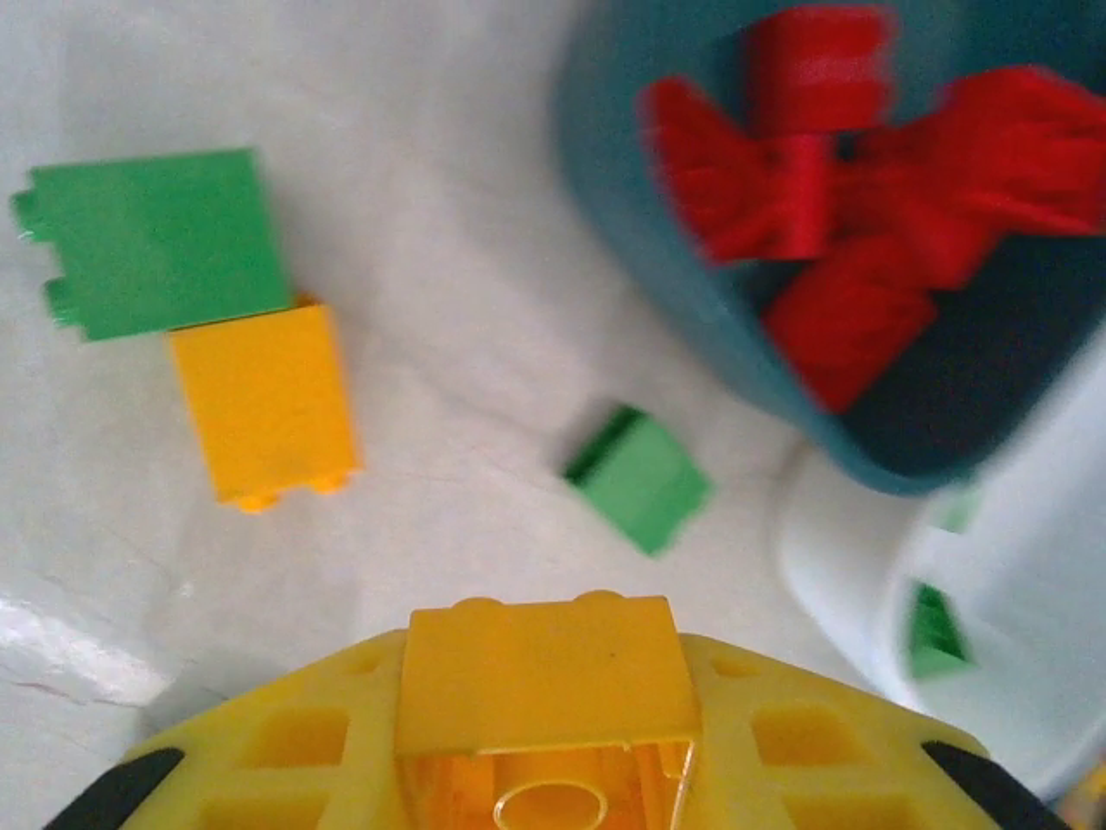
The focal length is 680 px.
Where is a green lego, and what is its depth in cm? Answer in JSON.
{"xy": [163, 241], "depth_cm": 12.8}
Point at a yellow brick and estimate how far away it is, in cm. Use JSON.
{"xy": [260, 376], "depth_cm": 14.1}
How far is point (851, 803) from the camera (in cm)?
5.7
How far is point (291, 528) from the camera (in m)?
0.182
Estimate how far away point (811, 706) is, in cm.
6.9
